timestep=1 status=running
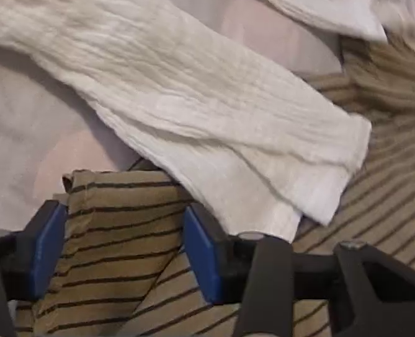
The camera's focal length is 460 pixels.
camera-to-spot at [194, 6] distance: 306 millimeters
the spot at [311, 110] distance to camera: 296 millimeters
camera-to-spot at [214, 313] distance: 245 millimeters
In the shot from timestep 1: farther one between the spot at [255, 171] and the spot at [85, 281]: the spot at [255, 171]
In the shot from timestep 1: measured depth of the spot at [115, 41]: 234 millimeters
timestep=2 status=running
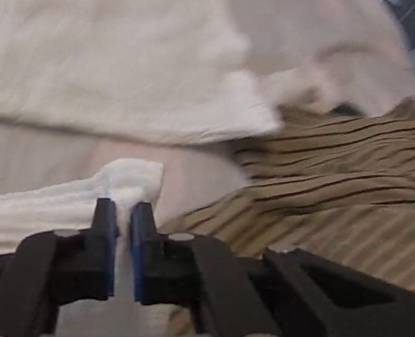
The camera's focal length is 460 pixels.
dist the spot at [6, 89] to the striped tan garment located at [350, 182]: 254 millimeters
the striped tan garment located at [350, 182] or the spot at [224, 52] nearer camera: the striped tan garment located at [350, 182]
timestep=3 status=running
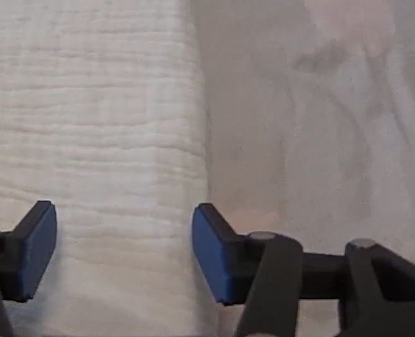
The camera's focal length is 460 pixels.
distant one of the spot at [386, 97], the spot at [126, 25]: the spot at [386, 97]
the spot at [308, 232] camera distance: 224 millimeters
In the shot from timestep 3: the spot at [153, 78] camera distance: 199 millimeters
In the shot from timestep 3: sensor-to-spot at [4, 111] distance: 183 millimeters
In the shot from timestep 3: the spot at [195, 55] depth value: 208 millimeters
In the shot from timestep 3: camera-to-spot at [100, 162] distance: 184 millimeters
